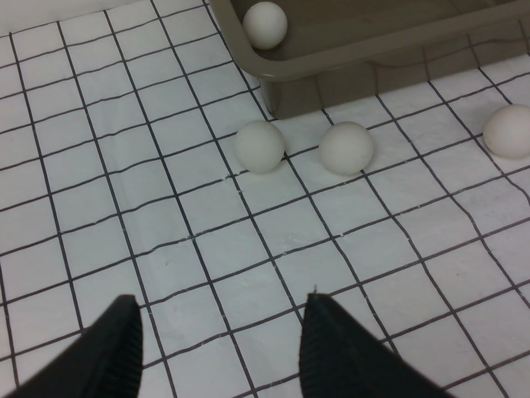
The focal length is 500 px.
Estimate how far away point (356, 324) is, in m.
0.097
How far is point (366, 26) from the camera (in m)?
0.481
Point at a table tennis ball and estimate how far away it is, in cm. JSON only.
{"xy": [513, 129], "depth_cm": 37.5}
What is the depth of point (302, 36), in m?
0.479
